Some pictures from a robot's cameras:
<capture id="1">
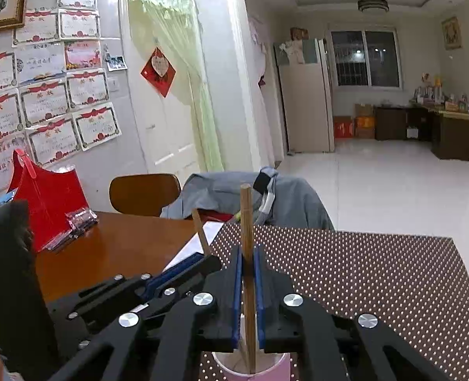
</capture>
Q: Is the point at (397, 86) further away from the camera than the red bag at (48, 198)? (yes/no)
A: Yes
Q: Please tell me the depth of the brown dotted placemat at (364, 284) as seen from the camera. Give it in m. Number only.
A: 0.37
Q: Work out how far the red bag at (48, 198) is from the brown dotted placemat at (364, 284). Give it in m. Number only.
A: 0.99
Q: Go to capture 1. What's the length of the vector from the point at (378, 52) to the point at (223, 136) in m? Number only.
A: 3.42
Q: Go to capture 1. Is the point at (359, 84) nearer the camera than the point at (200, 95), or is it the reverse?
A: point at (200, 95)
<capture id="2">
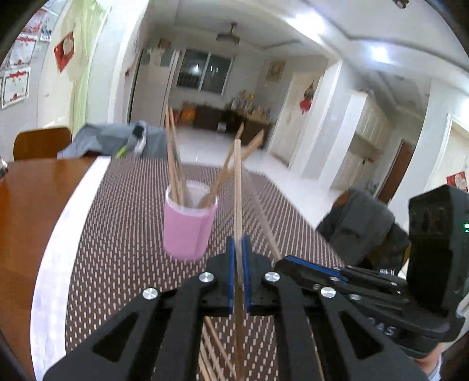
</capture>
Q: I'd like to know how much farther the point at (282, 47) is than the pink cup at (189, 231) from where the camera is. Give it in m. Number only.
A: 2.71
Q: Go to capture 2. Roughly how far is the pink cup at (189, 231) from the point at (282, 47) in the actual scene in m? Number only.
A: 4.50
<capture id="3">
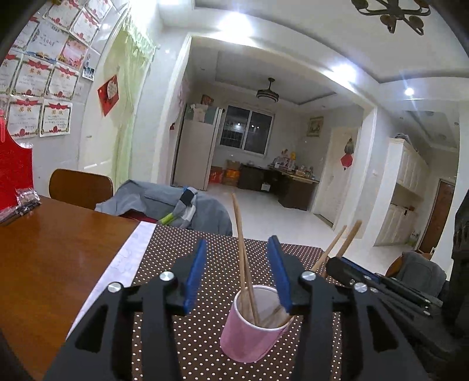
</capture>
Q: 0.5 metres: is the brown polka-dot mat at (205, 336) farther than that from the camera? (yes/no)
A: No
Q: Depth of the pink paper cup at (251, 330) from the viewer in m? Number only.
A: 0.16
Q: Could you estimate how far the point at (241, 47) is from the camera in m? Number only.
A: 1.91
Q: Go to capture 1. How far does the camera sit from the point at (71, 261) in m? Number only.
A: 0.60
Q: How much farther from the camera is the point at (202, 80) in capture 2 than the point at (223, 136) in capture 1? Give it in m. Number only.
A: 1.32
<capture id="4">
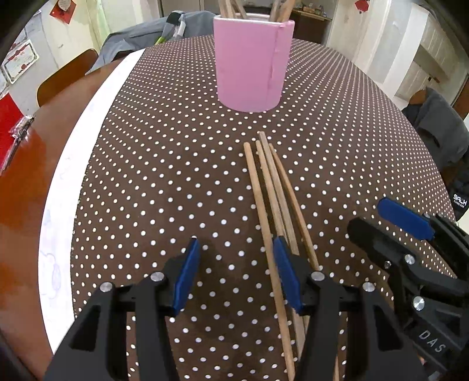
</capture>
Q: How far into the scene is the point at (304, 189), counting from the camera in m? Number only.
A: 0.15
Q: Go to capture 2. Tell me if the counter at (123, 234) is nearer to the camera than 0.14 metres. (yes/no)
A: No
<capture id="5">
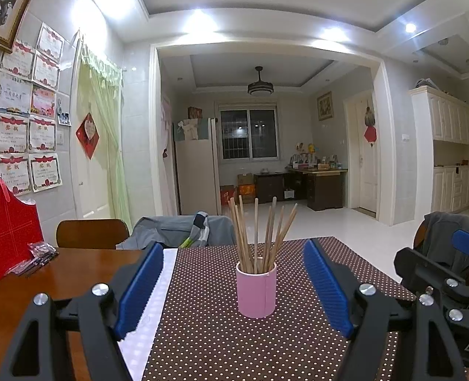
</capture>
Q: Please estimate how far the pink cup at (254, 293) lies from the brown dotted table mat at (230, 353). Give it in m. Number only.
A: 0.13
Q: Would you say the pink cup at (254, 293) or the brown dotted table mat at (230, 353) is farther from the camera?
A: pink cup
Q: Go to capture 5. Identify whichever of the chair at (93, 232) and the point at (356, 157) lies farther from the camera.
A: point at (356, 157)
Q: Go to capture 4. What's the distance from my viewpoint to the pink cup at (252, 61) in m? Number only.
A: 0.14
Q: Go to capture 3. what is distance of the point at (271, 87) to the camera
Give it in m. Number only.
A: 3.69
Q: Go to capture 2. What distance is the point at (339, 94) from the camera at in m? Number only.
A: 2.50
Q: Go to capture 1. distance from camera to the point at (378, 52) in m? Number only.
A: 3.28
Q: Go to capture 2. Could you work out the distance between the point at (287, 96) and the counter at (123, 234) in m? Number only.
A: 4.06
